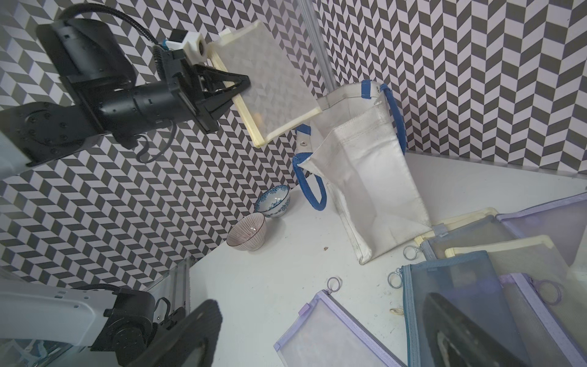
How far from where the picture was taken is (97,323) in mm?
323

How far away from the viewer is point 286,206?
2.107ft

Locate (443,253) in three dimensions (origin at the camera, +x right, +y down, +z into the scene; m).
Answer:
(0.210, 0.089, 0.322)

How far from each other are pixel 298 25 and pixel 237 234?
61.9 cm

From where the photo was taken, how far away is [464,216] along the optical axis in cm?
37.3

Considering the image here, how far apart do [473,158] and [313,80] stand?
0.525 m

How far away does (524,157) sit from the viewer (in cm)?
40.4

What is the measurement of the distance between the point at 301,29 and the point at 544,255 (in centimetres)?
74.7

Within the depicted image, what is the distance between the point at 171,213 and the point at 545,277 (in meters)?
0.768

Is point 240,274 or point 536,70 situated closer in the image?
point 536,70

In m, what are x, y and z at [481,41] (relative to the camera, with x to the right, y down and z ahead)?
(0.308, -0.253, 0.367)

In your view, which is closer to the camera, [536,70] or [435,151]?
[536,70]

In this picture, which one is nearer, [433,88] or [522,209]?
[522,209]

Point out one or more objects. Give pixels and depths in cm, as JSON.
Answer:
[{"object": "canvas bag", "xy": [364, 177], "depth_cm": 32.5}, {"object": "pencil pouch", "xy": [270, 75], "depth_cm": 32.4}]

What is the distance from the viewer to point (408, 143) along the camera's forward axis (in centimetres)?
60.9

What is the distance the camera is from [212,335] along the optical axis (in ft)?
0.269

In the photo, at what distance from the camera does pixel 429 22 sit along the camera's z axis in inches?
16.32

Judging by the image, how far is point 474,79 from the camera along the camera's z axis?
40.5 centimetres
